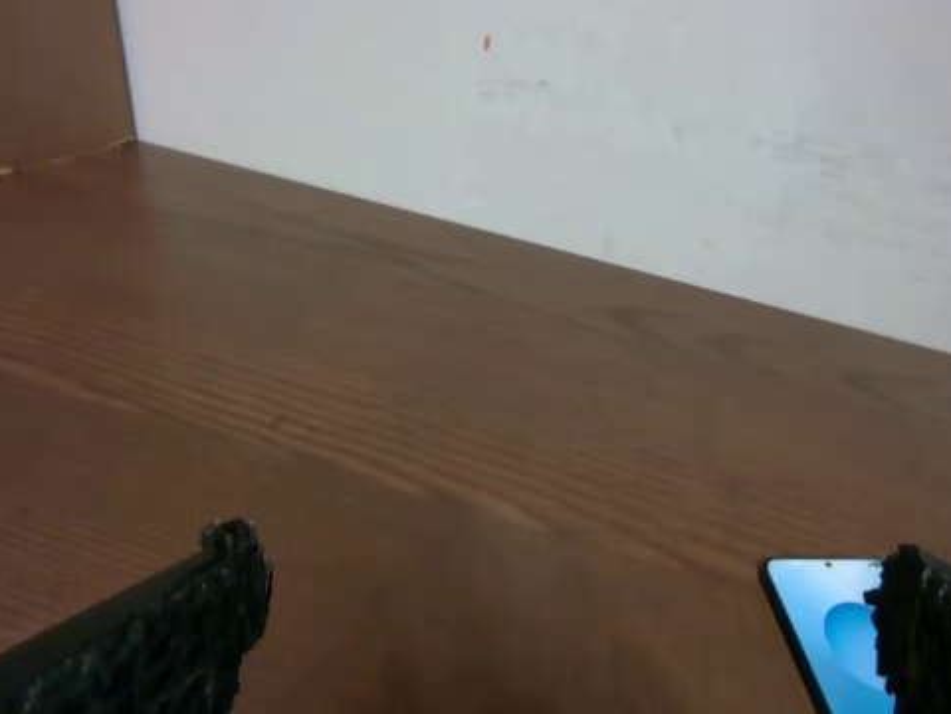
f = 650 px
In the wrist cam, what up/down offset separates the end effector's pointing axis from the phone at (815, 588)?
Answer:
0.168m down
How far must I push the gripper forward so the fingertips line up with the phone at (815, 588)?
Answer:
0.163m
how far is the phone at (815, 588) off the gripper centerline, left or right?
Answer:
0.120m right
